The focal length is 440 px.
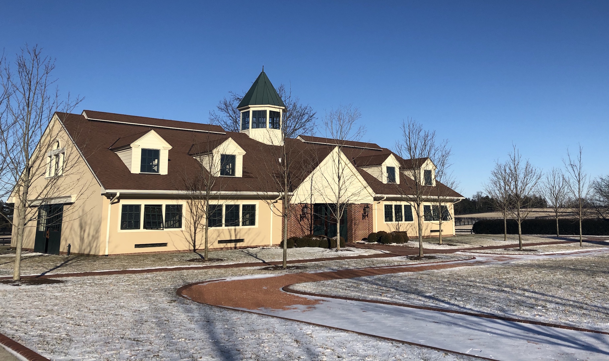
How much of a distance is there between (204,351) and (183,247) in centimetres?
1720

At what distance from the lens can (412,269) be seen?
16.6m

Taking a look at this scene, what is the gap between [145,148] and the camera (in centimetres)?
2258

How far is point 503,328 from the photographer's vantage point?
7.81 m

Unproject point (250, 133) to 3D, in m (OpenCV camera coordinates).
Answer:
(-4.03, -3.46, 32.38)

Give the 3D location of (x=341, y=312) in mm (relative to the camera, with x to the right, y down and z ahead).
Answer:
(788, 2771, 9211)

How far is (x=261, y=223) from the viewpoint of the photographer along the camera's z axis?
83.1 ft

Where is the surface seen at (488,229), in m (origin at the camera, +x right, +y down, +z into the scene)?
(19.37, 5.16, 46.22)

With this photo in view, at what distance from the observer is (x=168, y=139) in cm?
2700

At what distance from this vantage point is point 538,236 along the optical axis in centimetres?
3881

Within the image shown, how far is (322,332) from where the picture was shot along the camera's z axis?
7.30 m

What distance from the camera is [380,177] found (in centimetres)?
3161

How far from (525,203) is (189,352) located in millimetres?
37302

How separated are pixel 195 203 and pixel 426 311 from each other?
1616 cm

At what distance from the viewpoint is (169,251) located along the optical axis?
22219 millimetres

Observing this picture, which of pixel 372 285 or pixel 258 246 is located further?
pixel 258 246

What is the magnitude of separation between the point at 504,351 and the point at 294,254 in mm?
15623

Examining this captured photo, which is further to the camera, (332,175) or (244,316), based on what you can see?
(332,175)

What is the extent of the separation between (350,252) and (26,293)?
14612 mm

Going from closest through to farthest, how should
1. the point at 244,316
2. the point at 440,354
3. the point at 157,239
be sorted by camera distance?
the point at 440,354 < the point at 244,316 < the point at 157,239

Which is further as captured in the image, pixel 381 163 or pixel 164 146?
pixel 381 163

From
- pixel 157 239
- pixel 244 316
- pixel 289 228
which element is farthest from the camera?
pixel 289 228

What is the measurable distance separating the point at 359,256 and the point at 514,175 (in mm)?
12847
